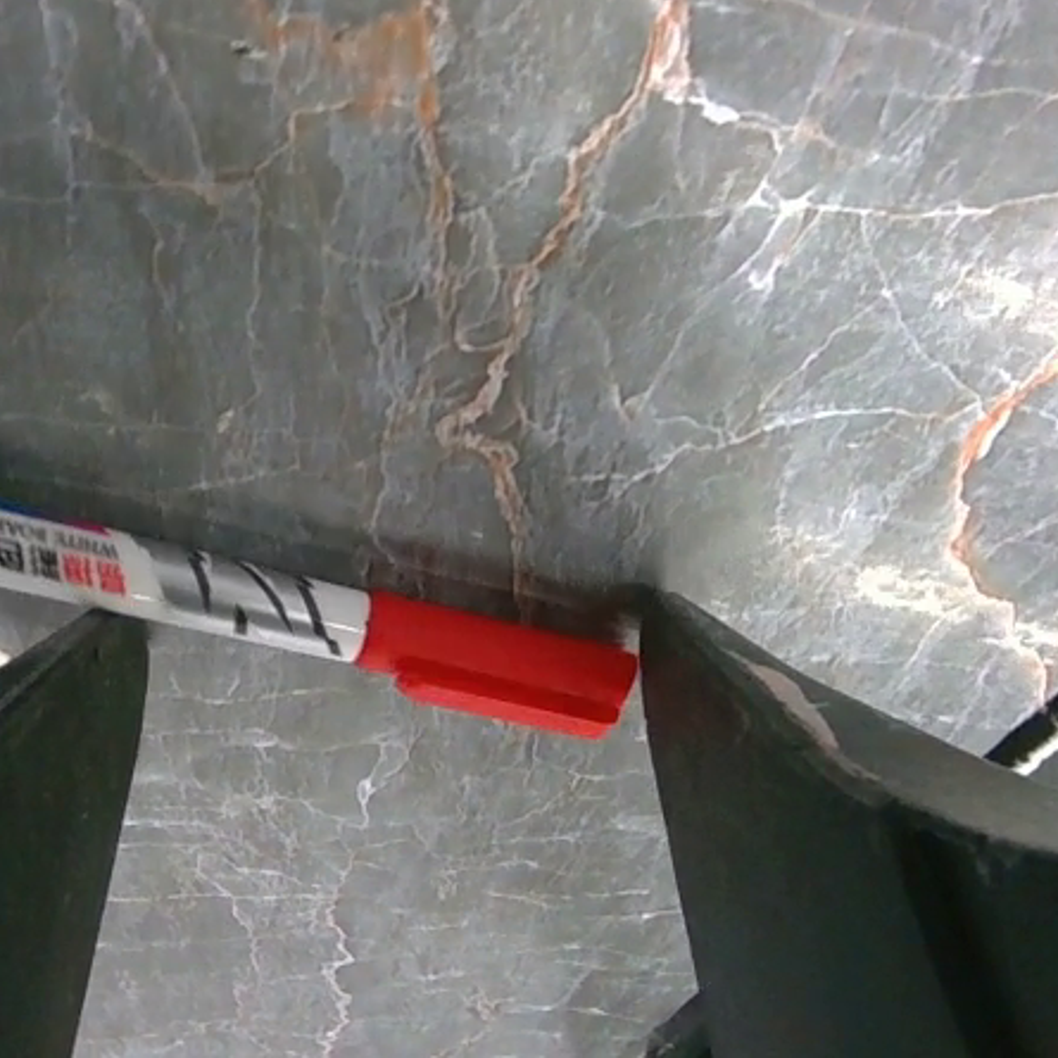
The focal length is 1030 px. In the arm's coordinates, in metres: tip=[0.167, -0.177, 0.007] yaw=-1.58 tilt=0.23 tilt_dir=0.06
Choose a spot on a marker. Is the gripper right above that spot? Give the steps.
Marker: at (524, 676)
Going straight down, the gripper lands at: (389, 618)
Error right in the picture ≈ 0.020 m
Error up in the picture ≈ -0.007 m
Picture right, in the arm's axes = (cos(yaw), sin(yaw)) = (cos(-1.58), sin(-1.58)) = (-0.009, -1.000)
Picture up, in the arm's axes = (-sin(yaw), cos(yaw)) = (1.000, -0.009)
Move = error right * picture right + error up * picture up = 0.020 * (-0.009, -1.000) + (-0.007) * (1.000, -0.009) = (-0.007, -0.020) m
New position = tip + move = (0.167, -0.177) + (-0.007, -0.020) = (0.160, -0.197) m
Distance to move = sqrt((-0.007)^2 + (-0.020)^2) = 0.021 m
Lined up (within 0.02 m)? 0.021 >= 0.02, so no
